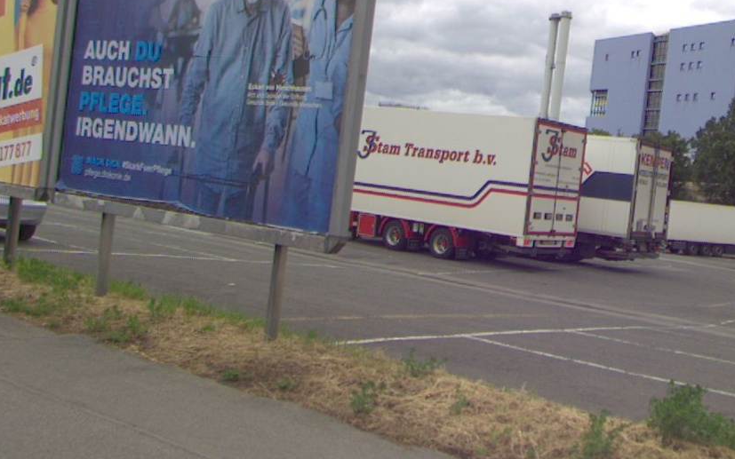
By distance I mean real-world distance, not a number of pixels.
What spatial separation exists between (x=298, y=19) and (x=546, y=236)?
674 inches

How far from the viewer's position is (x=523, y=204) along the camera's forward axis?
22.7 metres

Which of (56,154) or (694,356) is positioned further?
(694,356)

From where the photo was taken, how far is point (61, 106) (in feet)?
29.7

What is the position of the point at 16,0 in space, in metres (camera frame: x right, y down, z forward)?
(-3.42, -2.22, 9.65)

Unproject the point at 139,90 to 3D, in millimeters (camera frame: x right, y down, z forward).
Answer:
(-1956, -1190, 8306)

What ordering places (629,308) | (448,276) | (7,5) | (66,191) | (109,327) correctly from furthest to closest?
1. (448,276)
2. (629,308)
3. (7,5)
4. (66,191)
5. (109,327)

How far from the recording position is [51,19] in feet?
30.3

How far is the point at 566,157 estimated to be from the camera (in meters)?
23.6

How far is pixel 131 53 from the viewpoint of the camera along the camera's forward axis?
8.39 meters

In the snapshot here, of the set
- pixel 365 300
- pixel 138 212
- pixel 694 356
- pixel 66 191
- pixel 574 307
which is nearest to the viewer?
pixel 138 212

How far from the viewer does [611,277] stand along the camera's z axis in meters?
24.4

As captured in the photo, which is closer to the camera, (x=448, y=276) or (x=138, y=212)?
(x=138, y=212)

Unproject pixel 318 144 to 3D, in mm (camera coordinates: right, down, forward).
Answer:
(-338, -615, 6776)

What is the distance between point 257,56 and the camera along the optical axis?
7.27 metres

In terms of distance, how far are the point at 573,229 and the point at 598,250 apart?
114 inches

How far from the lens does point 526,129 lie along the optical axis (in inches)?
891

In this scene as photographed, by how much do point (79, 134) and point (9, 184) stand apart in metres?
1.23

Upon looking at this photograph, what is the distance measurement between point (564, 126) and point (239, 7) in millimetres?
16969

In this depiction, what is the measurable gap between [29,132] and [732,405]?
7.22 metres

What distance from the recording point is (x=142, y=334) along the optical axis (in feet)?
23.9

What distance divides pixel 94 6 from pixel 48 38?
0.77 metres

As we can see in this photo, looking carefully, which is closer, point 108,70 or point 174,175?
point 174,175
